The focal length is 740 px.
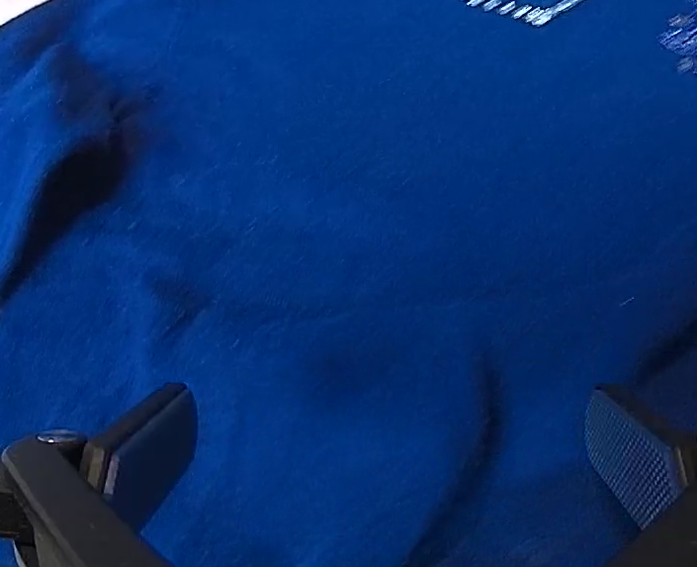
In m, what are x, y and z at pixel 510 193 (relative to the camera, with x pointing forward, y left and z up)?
(0.250, -0.056, 0.031)

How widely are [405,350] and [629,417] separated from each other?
0.342 ft

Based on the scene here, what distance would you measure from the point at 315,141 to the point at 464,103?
0.060 metres

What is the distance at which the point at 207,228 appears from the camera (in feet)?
0.851

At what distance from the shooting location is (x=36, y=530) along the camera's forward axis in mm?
83

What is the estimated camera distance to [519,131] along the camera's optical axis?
26.9 cm

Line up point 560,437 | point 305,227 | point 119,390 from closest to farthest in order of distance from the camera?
point 560,437
point 119,390
point 305,227

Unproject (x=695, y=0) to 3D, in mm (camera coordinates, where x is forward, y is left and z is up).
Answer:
(309, -167, 134)

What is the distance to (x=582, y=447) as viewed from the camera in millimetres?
187

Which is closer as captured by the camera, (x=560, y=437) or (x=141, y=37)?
(x=560, y=437)

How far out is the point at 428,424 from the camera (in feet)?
0.647

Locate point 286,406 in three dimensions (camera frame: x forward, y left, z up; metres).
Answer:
(0.208, 0.018, -0.035)

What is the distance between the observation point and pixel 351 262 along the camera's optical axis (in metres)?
0.241

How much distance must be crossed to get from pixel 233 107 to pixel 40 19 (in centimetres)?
14.5

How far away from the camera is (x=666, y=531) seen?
0.238ft

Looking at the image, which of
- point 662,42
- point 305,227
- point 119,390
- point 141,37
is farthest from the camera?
point 141,37

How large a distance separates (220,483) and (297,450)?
23 millimetres

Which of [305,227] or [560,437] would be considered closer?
[560,437]

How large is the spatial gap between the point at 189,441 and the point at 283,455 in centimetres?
6.7

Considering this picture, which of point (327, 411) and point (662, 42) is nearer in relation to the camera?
point (327, 411)

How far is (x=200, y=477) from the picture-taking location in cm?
19.8

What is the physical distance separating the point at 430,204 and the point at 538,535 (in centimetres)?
12.1

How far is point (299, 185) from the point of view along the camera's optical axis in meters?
0.265
